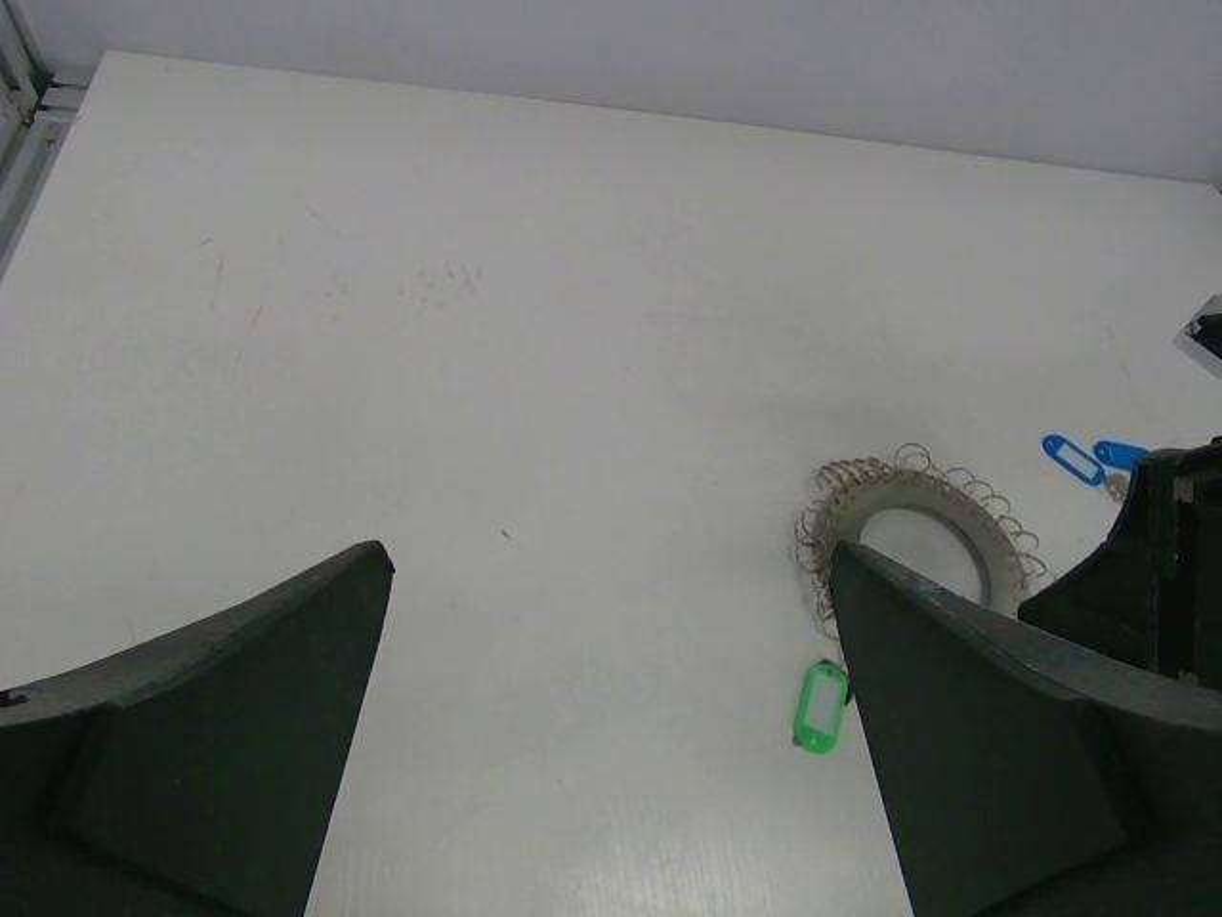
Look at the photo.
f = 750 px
Measured along its longest side, the small green plastic tag is about 0.049 m.
The width of the small green plastic tag is 0.025 m.
The range from the camera to the small green plastic tag is 0.391 m.
